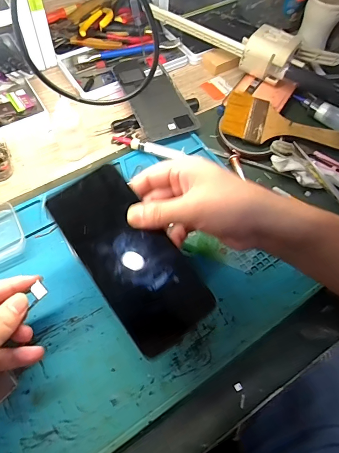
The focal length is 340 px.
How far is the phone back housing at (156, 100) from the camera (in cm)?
47.7
